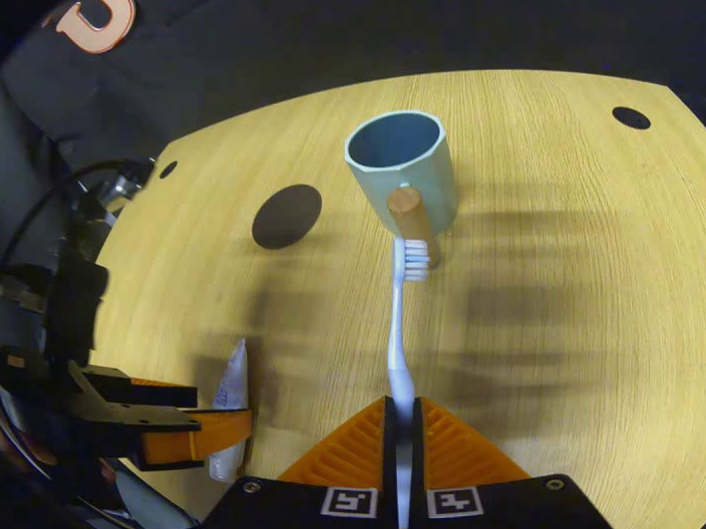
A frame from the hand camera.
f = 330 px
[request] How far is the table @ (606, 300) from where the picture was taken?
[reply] The table @ (606, 300) sits about 18.4 centimetres away.
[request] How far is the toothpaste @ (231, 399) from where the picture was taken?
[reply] The toothpaste @ (231, 399) sits about 23.8 centimetres away.
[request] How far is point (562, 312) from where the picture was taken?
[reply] Point (562, 312) sits about 19.6 centimetres away.
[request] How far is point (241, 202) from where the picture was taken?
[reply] Point (241, 202) sits about 40.8 centimetres away.
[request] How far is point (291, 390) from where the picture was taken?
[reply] Point (291, 390) sits about 25.2 centimetres away.
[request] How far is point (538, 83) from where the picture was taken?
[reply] Point (538, 83) sits about 31.8 centimetres away.
